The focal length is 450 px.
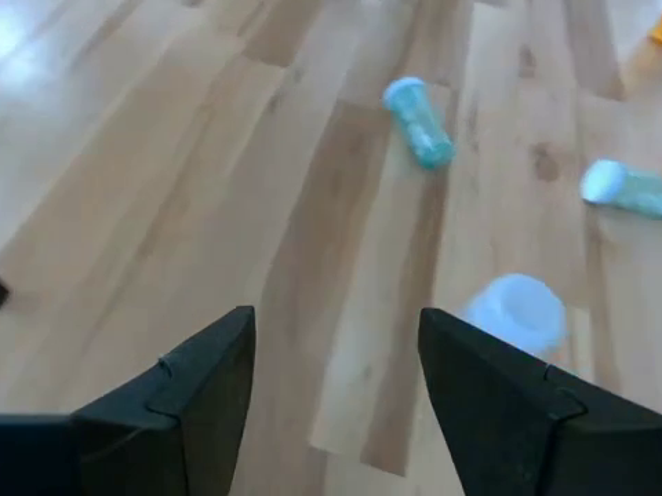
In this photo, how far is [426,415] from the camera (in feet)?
0.697

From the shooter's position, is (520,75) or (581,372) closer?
(581,372)

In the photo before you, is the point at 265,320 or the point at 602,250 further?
the point at 602,250

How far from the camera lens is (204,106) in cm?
30.0

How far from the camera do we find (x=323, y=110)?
315 mm

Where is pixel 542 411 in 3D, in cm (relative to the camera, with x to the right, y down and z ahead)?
(3.0, 2.3, 6.4)

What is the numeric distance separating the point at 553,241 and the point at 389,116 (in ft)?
0.450

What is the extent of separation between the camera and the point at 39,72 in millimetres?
294

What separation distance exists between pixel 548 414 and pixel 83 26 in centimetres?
39.2

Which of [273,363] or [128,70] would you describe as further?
[128,70]

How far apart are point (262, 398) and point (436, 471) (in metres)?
0.084

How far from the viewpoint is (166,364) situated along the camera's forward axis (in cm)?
7.1

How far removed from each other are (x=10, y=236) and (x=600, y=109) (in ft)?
1.376

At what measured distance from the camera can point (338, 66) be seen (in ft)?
1.131

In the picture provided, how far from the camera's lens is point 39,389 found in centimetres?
19.0

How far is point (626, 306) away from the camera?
26.4 centimetres

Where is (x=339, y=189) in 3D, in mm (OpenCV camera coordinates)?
(5, -36, 278)

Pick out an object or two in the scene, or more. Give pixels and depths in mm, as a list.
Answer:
- pale bottle [517,310]: 178 mm
